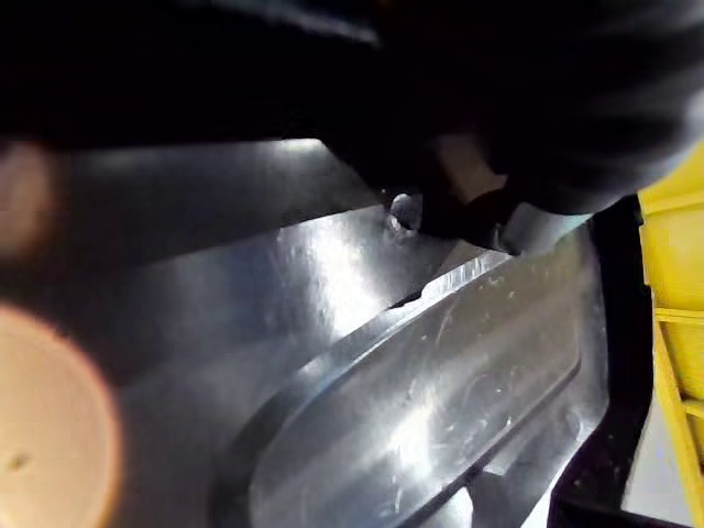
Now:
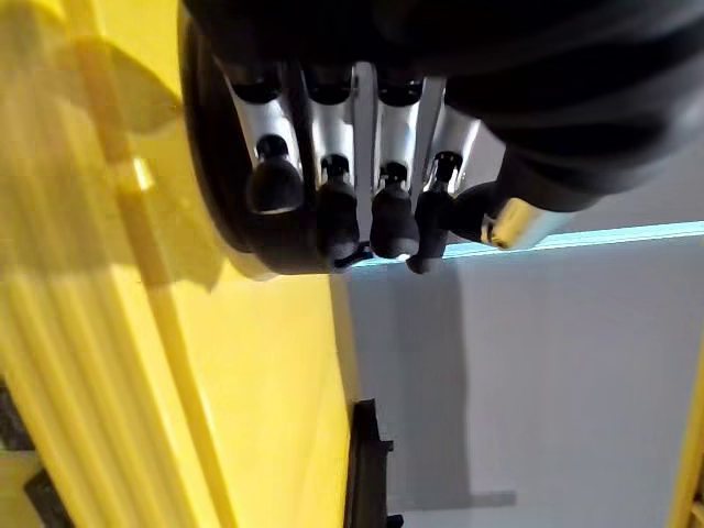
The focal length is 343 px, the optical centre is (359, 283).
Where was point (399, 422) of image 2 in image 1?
out of view
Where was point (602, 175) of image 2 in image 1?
on the gripper
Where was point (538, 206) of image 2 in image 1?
on the gripper
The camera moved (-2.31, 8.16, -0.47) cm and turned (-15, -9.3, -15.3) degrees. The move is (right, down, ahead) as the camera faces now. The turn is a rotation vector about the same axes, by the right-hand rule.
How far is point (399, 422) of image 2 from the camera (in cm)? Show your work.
Match in image 1: out of view, so can't triangulate
Depth ~ 94.3 cm
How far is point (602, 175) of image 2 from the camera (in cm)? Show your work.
Match in image 1: it moves with the camera, so can't triangulate
Depth ~ 5.7 cm
